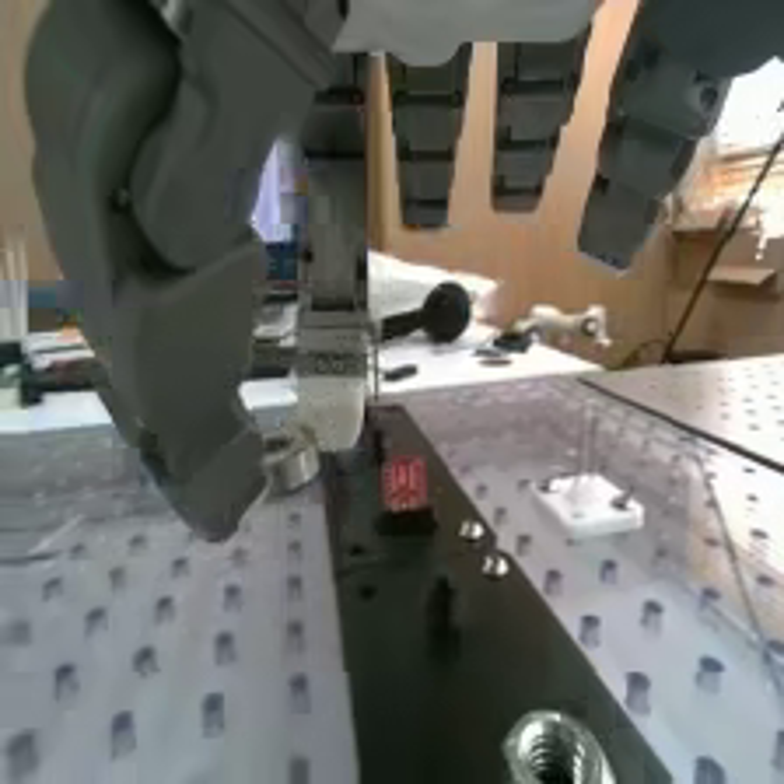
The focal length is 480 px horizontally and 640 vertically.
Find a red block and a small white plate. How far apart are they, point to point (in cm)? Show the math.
Red block: at (407, 484), depth: about 21.3 cm
Small white plate: at (589, 505), depth: about 21.9 cm
Gap across the image: about 8.4 cm
Depth gap = 21.9 - 21.3 = 0.6 cm
Total distance = sqrt(gap across the image^2 + depth gap^2) = sqrt(8.4^2 + 0.6^2) = 8.4 cm
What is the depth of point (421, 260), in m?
2.582
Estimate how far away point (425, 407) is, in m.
0.395
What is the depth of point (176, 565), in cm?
20.6
